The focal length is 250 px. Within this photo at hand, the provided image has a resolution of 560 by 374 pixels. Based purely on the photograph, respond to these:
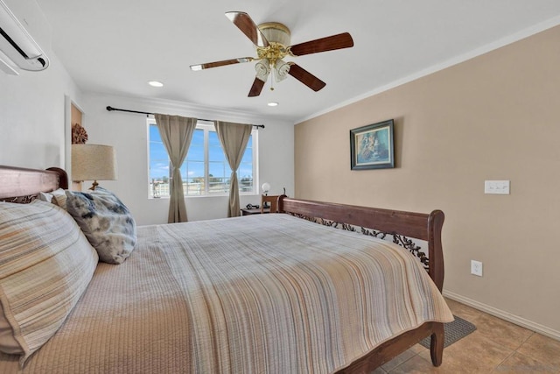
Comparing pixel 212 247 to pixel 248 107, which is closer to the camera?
pixel 212 247

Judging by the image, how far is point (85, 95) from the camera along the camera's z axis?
3.26 meters

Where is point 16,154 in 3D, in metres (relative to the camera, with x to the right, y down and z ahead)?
(-1.73, -0.21, 1.61)

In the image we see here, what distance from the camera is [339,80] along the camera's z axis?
2951 mm

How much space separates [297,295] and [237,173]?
3524 millimetres

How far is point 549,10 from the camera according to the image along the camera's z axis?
1760 mm

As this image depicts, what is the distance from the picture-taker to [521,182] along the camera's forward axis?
202 cm

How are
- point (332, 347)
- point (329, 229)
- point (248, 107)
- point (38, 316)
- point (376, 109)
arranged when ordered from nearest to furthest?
point (38, 316) < point (332, 347) < point (329, 229) < point (376, 109) < point (248, 107)

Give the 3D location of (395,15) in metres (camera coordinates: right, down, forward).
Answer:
(0.85, -1.26, 1.80)

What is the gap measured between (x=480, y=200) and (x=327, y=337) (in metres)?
2.14

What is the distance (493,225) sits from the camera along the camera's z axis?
219 centimetres

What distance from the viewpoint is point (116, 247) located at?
48.8 inches

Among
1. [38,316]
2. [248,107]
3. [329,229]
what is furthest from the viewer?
[248,107]

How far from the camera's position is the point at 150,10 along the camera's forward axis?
1737 millimetres

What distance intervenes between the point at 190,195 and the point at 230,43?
2.53 meters

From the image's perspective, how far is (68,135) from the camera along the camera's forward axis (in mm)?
2584

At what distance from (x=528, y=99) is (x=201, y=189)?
4.02 metres

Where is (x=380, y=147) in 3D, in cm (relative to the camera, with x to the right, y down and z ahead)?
(129, -51, 317)

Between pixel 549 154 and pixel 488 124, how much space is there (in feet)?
1.62

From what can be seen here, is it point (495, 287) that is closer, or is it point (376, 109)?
point (495, 287)

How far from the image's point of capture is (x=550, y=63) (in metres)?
1.87

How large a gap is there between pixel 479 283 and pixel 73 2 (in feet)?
12.9

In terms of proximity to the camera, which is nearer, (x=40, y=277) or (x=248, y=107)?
(x=40, y=277)
